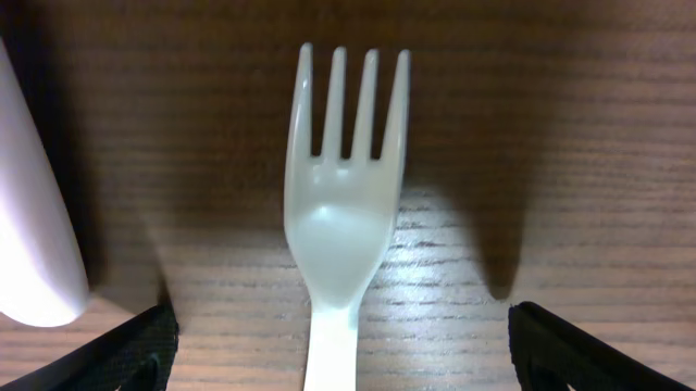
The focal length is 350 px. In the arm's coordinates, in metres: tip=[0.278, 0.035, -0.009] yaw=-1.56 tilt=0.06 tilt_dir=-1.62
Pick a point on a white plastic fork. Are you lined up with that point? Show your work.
White plastic fork: at (342, 191)
Spot straight below the gripper: (346, 311)
Error right in the image ≈ -0.002 m
Error up in the image ≈ 0.037 m
Image right, in the arm's axes = (cos(yaw), sin(yaw)) = (cos(-1.56), sin(-1.56)) = (0.011, -1.000)
Image up, in the arm's axes = (-sin(yaw), cos(yaw)) = (1.000, 0.011)
Move = error right · image right + error up · image up = -0.002 · (0.011, -1.000) + 0.037 · (1.000, 0.011) = (0.037, 0.002) m
Goal = tip + move = (0.278, 0.035) + (0.037, 0.002) = (0.315, 0.037) m
Distance to move = √(0.037² + 0.002²) = 0.037 m
Lined up (within 0.02 m)? 0.037 ≥ 0.02, so no
